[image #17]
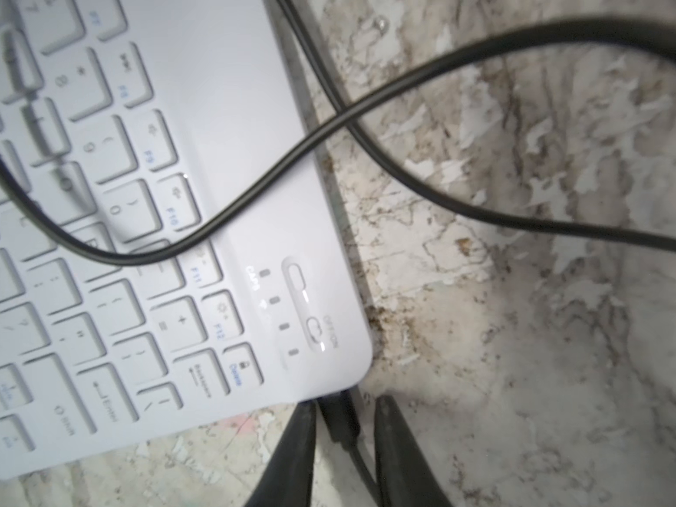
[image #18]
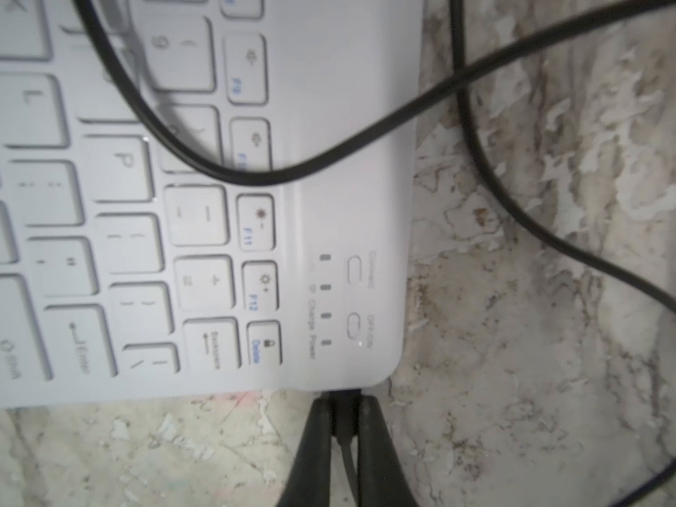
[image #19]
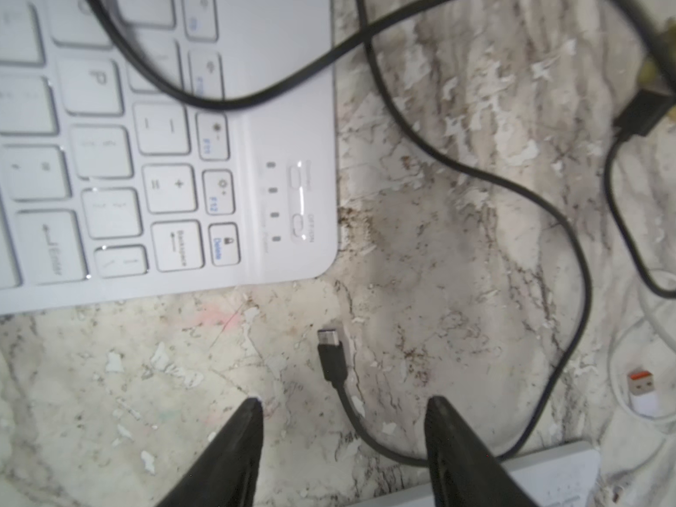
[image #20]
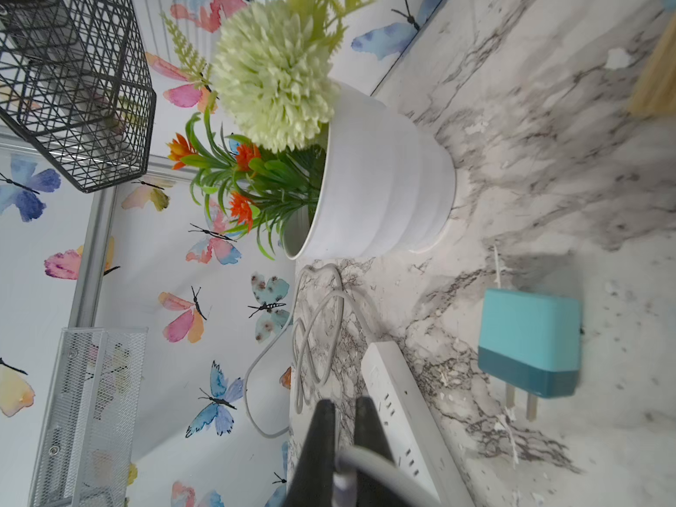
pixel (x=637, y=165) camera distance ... 13.1 cm
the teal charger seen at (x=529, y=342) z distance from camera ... 14.3 cm
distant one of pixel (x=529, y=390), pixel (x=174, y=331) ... Pixel (x=174, y=331)
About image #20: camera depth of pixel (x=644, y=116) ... 13.1 cm
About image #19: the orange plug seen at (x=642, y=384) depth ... 19.4 cm
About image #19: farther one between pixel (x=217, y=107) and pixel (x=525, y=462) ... Pixel (x=525, y=462)
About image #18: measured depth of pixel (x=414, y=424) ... 10.6 cm
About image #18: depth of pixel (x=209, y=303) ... 7.7 cm
